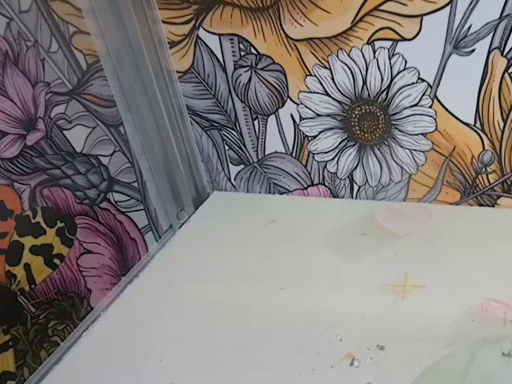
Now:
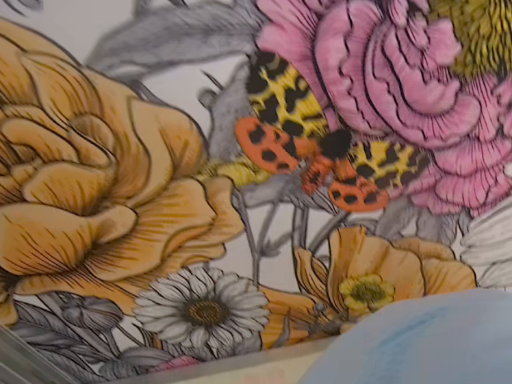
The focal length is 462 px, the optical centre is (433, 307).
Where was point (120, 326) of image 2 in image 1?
[278, 115]
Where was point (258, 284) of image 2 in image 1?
[434, 96]
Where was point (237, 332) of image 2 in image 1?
[388, 168]
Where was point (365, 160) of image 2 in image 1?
out of view
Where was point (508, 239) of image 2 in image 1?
out of view
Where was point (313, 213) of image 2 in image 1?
out of view
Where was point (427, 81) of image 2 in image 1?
out of view
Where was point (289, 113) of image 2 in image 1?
out of view
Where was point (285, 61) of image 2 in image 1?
out of view
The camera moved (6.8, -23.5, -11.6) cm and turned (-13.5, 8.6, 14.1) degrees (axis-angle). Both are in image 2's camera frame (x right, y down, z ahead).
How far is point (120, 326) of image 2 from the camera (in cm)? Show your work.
Same point in image 1: (278, 115)
Lens distortion: small, but non-square pixels can throw off triangulation
Depth ≈ 47.8 cm
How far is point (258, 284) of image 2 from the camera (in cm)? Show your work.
Same point in image 1: (434, 96)
Lens distortion: small, but non-square pixels can throw off triangulation
Depth ≈ 47.2 cm
